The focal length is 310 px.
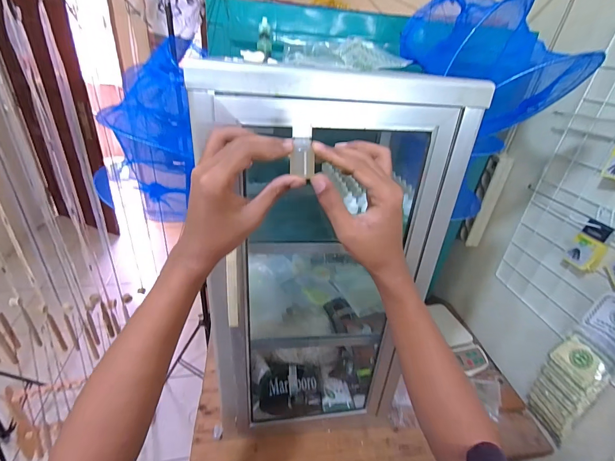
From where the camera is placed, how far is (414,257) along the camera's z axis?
48.6 cm

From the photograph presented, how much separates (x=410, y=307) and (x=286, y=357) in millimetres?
481

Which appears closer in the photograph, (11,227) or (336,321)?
(336,321)

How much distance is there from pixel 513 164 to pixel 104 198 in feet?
3.91

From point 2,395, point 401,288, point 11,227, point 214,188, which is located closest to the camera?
point 214,188

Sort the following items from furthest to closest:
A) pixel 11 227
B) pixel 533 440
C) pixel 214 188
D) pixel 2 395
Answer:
1. pixel 2 395
2. pixel 11 227
3. pixel 533 440
4. pixel 214 188

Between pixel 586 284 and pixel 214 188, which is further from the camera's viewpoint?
pixel 586 284

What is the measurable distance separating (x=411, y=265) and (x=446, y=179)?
0.14 metres

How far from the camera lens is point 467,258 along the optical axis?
3.108ft

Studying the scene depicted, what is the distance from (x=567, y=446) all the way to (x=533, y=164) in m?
0.63

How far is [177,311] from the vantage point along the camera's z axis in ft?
0.97

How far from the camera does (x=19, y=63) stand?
0.76 meters

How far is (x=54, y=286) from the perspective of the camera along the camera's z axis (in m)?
1.06

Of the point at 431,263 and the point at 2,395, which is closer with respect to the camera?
the point at 431,263

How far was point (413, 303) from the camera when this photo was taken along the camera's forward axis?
31.4 centimetres

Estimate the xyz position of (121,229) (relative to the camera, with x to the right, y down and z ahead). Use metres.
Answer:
(-0.643, -0.004, 1.089)

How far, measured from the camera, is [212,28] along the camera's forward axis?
0.61 meters

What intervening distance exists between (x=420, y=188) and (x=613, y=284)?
0.47 metres

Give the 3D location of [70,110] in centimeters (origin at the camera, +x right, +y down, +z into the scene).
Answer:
(-63.1, -32.0, 83.5)

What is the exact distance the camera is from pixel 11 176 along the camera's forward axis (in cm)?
86.8

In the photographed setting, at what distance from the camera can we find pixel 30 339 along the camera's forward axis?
1.13 meters

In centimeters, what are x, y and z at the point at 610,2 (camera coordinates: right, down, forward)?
(56.9, -42.8, 59.0)

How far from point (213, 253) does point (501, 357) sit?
0.91 m
